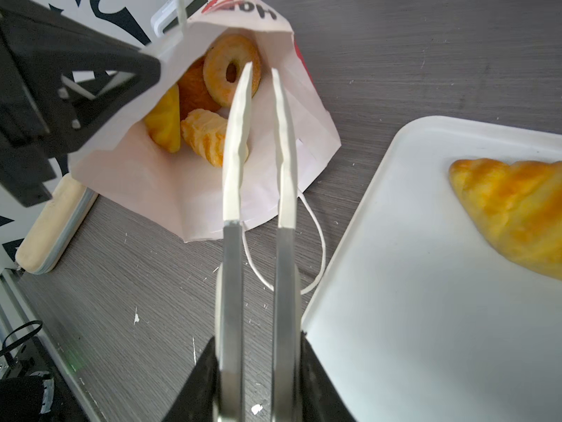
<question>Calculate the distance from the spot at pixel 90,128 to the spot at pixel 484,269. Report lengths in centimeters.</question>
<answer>around 31.3 cm</answer>
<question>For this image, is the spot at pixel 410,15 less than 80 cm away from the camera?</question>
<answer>yes</answer>
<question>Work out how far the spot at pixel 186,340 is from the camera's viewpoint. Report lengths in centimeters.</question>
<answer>around 26.5 cm</answer>
